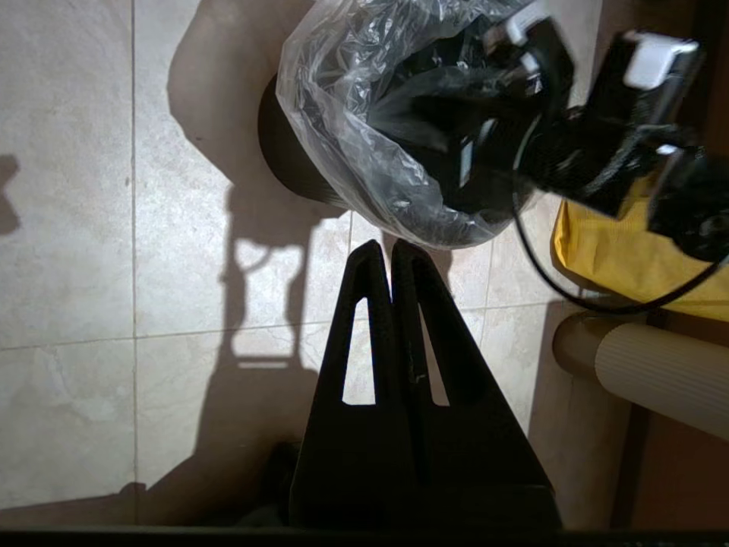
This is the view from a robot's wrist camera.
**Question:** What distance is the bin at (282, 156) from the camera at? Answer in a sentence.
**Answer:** Its depth is about 62.9 centimetres.

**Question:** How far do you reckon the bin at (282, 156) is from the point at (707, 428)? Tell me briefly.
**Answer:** Around 83.8 centimetres, point to point.

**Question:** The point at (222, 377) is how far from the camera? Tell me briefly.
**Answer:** Looks like 67.7 centimetres.

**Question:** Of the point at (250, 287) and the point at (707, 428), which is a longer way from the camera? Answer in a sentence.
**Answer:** I think the point at (707, 428).

